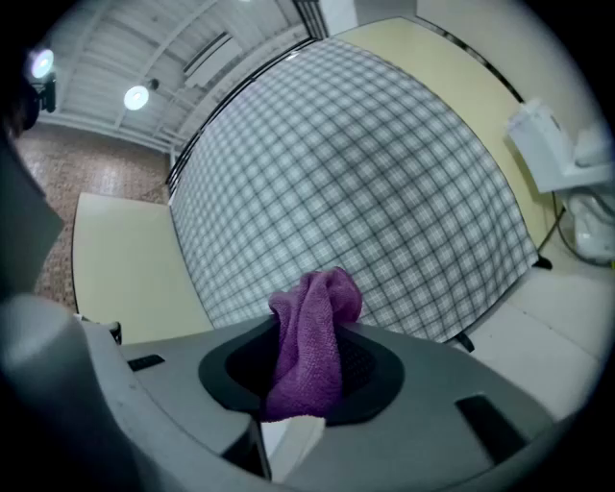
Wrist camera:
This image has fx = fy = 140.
The actual distance between point (402, 175) and point (173, 272) is close to 155.1 centimetres.
Seen from the camera, point (212, 284) lies at a depth of 83.1 centimetres.
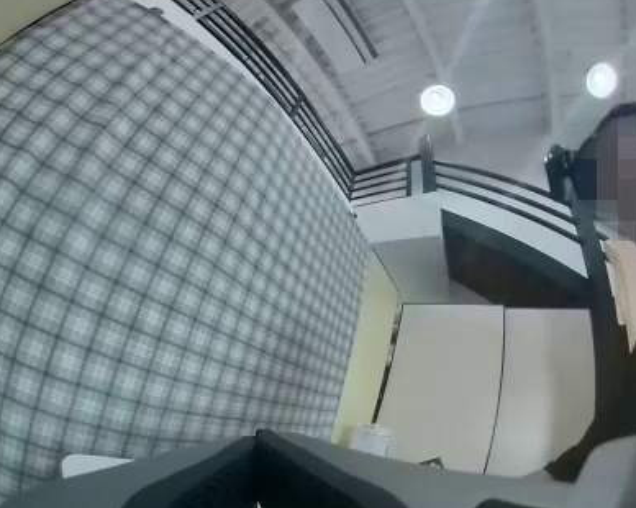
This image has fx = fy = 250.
The actual distance between point (335, 99) and point (476, 213) is close to 311.9 centimetres.
Seen from the camera, point (425, 253) lies at a depth of 285.4 centimetres.
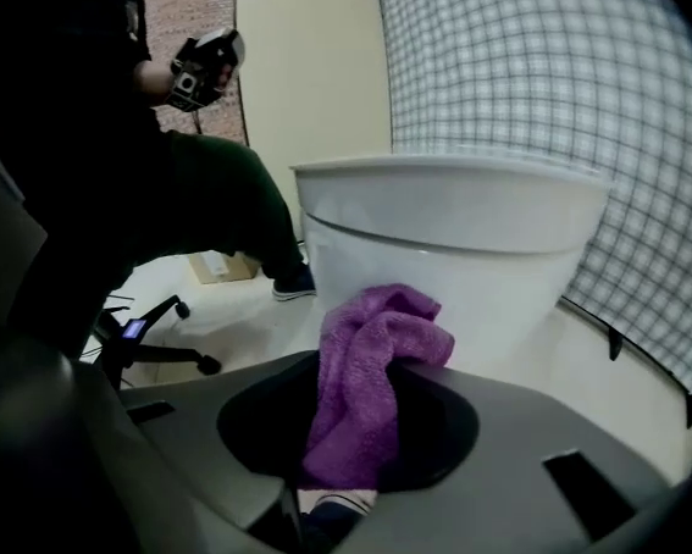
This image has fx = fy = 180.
The actual distance between point (342, 111) and point (399, 118) is close to 34.6 centimetres.
Seen from the camera, point (342, 111) lies at a depth of 78.2 centimetres.
